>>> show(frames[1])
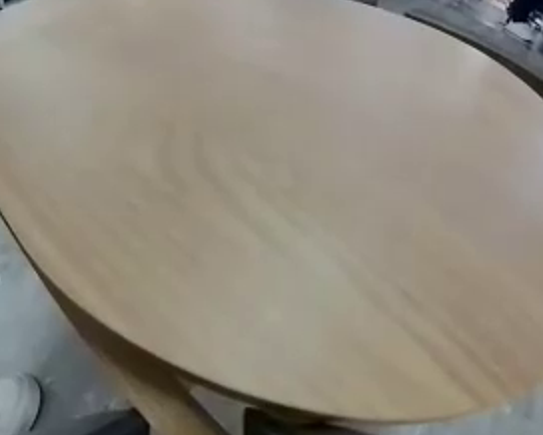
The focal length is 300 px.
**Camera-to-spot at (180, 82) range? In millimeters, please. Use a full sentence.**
Seen from the camera, the spot at (180, 82) lies at a depth of 143 mm.

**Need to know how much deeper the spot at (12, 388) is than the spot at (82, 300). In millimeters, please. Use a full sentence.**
The depth gap between the spot at (82, 300) and the farther spot at (12, 388) is 239 mm.

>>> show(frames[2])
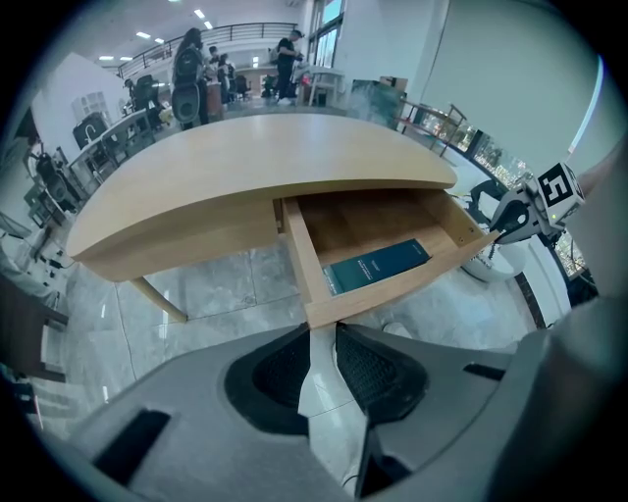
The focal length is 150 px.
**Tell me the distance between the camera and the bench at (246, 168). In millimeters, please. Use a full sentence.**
Relative to the camera, the bench at (246, 168) sits at a depth of 148 mm.

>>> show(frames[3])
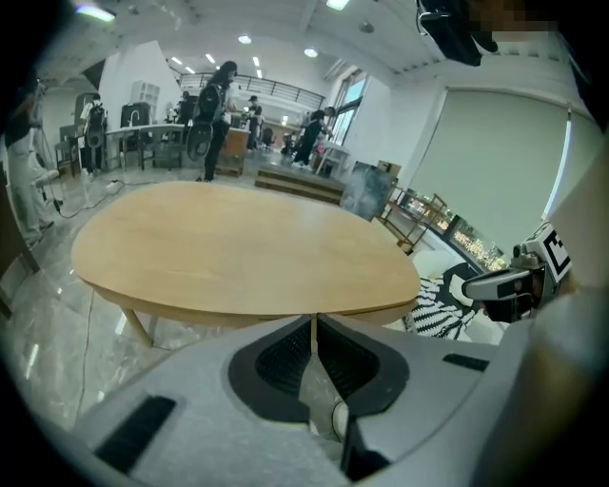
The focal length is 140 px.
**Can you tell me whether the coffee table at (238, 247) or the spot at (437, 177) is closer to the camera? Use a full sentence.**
Between the coffee table at (238, 247) and the spot at (437, 177), the lens is nearest to the coffee table at (238, 247).

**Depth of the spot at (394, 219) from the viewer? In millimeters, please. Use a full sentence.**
In this image, the depth of the spot at (394, 219) is roughly 1884 mm.

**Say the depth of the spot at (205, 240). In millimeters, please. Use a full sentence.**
In camera coordinates, the spot at (205, 240) has a depth of 241 mm.

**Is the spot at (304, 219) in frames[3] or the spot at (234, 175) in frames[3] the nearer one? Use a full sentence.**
Looking at the spot at (304, 219) in frames[3] and the spot at (234, 175) in frames[3], the camera sits closer to the spot at (304, 219) in frames[3].

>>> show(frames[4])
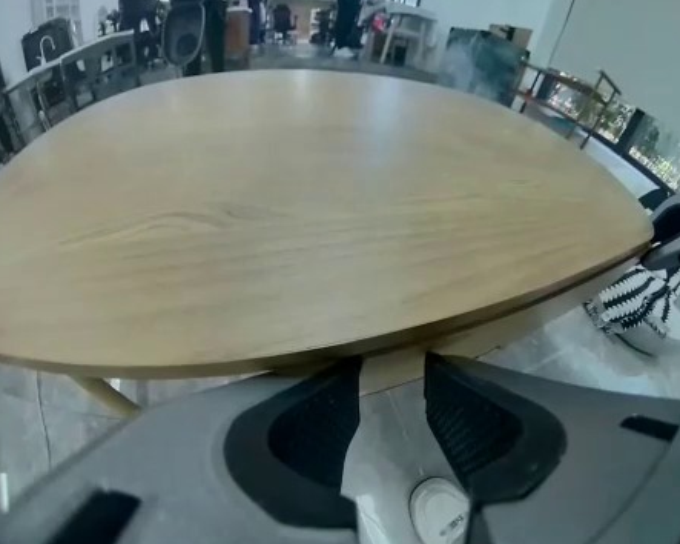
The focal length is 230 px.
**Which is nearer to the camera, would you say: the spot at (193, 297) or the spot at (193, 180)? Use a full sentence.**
Of the spot at (193, 297) and the spot at (193, 180), the one in front from the camera's view is the spot at (193, 297).

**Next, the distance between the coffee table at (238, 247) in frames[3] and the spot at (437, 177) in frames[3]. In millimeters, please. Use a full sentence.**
Measured point to point, the coffee table at (238, 247) in frames[3] and the spot at (437, 177) in frames[3] are 2356 mm apart.

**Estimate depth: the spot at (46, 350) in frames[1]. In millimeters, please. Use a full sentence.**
In camera coordinates, the spot at (46, 350) in frames[1] has a depth of 413 mm.

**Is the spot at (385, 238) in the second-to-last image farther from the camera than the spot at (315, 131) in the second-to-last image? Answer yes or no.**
no

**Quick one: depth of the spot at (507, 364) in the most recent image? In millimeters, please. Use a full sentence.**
The spot at (507, 364) in the most recent image lies at roughly 464 mm from the camera.

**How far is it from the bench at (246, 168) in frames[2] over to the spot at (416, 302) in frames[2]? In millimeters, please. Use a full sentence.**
The real-world distance between the bench at (246, 168) in frames[2] and the spot at (416, 302) in frames[2] is approximately 706 mm.

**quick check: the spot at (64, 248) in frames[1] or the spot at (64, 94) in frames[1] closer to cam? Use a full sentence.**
Of the spot at (64, 248) in frames[1] and the spot at (64, 94) in frames[1], nearest the camera position is the spot at (64, 248) in frames[1].

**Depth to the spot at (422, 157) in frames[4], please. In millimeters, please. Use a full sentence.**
The camera's distance to the spot at (422, 157) in frames[4] comes out to 137 mm.

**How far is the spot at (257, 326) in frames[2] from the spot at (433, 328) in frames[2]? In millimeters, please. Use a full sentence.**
Between the spot at (257, 326) in frames[2] and the spot at (433, 328) in frames[2], the distance is 679 mm.

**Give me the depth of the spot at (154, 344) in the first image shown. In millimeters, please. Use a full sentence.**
The spot at (154, 344) in the first image shown is at a depth of 71 mm.

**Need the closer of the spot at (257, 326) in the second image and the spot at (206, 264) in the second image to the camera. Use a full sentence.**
Between the spot at (206, 264) in the second image and the spot at (257, 326) in the second image, the nearer to the camera turns out to be the spot at (257, 326) in the second image.

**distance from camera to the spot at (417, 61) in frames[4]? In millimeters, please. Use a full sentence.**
The spot at (417, 61) in frames[4] sits 2099 mm from the camera.

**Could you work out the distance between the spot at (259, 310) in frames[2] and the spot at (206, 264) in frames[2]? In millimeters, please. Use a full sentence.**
The spot at (259, 310) in frames[2] and the spot at (206, 264) in frames[2] sit about 305 mm from each other.

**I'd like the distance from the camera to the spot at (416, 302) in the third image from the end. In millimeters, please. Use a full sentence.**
The estimated depth of the spot at (416, 302) in the third image from the end from the camera is 545 mm.

